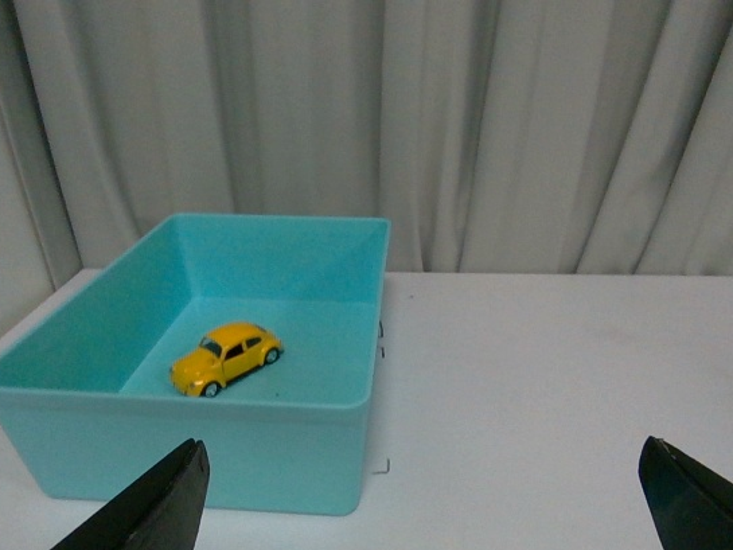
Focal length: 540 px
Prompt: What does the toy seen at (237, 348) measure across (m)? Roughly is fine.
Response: roughly 0.05 metres

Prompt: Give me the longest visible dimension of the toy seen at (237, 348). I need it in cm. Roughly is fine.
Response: roughly 10 centimetres

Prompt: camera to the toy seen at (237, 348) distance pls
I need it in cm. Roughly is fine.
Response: roughly 48 centimetres

